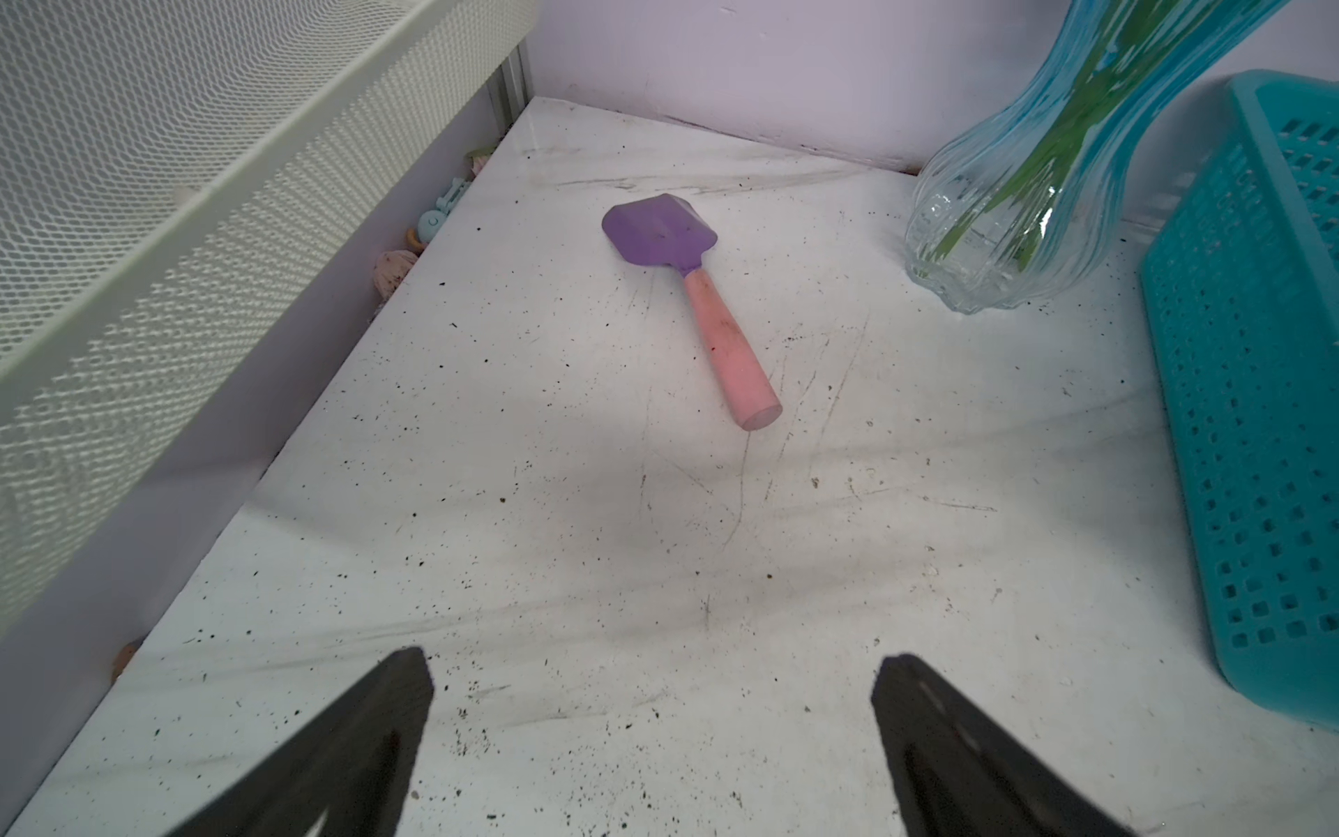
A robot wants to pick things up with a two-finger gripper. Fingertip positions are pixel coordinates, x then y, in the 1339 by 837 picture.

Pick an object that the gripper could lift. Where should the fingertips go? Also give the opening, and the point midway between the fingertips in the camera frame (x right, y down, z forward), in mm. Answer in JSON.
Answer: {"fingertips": [[670, 342], [777, 370]], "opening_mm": 70, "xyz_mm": [40, -34, 299]}

